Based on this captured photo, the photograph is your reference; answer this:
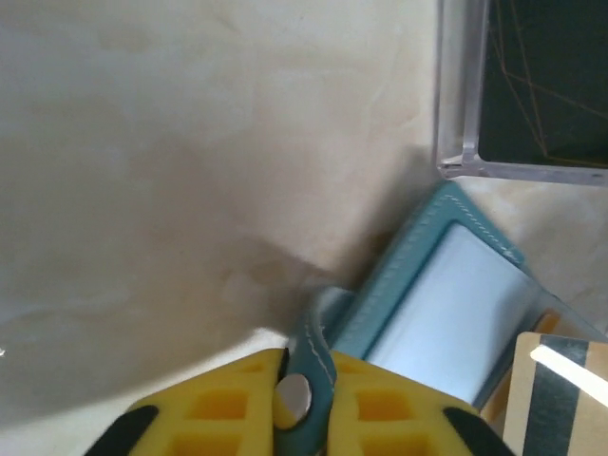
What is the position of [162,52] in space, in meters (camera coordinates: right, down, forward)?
(-0.027, -0.035, 0.073)

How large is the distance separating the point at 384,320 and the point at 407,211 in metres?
0.033

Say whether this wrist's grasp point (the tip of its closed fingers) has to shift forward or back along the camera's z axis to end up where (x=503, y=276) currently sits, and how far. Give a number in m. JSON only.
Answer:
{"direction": "forward", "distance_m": 0.028}

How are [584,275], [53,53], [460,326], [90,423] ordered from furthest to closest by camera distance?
[584,275] → [460,326] → [90,423] → [53,53]

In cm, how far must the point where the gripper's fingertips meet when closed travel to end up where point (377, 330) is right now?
2.5

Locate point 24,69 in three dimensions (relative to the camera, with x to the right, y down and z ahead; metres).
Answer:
(-0.048, -0.028, 0.065)

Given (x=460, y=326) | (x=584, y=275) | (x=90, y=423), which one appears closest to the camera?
(x=90, y=423)

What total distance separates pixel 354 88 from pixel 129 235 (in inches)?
2.52

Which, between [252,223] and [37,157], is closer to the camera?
[37,157]

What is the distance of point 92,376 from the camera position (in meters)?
0.087

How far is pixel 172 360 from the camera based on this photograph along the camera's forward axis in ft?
0.310

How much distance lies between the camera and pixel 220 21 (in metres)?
0.076

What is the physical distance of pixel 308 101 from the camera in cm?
8.9

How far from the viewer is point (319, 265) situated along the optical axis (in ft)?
0.346

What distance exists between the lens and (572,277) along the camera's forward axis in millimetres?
169

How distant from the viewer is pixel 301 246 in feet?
0.331

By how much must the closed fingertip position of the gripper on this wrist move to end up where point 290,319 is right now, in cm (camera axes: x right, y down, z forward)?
(-0.3, -0.9, 1.3)

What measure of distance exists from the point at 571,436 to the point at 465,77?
12.3 centimetres

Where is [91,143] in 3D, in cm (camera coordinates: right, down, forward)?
(-4.1, -1.7, 7.3)

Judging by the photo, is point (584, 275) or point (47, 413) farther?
point (584, 275)

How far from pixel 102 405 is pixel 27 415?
0.015 metres

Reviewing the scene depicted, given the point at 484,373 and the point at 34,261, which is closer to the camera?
the point at 34,261

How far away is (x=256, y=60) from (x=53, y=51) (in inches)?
1.51

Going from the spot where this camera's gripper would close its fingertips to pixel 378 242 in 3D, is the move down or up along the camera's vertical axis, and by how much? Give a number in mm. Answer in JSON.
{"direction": "up", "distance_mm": 31}

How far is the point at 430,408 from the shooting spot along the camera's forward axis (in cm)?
6.3

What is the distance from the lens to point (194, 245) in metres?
0.088

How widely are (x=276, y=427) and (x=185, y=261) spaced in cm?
4.3
